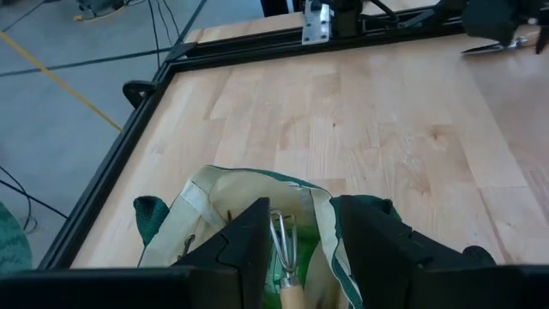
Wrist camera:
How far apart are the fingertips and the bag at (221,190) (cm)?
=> I'd put it at 12.9 centimetres.
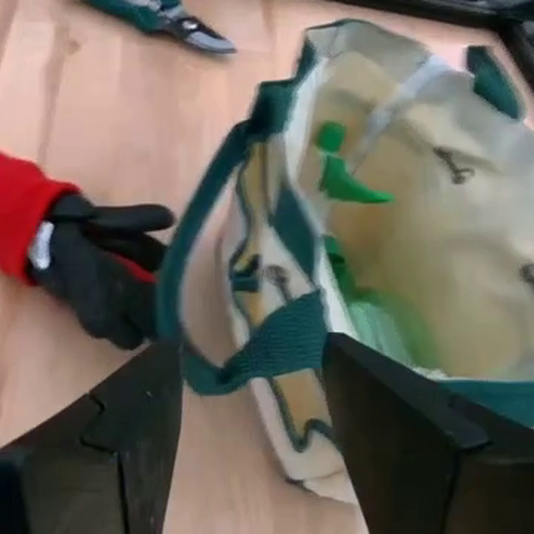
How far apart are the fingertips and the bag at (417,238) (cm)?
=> I'd put it at 18.9 centimetres.
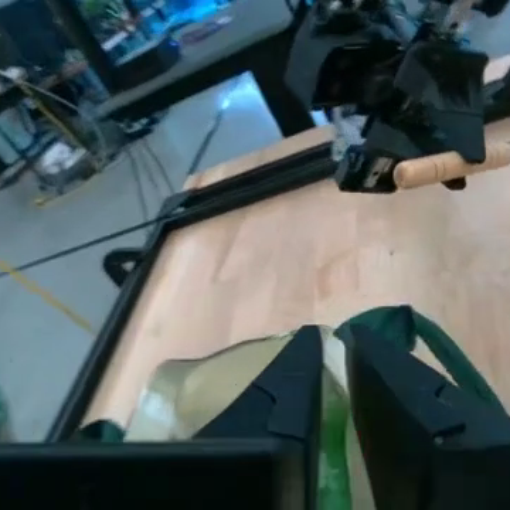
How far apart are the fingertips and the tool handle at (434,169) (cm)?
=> I'd put it at 17.9 centimetres.
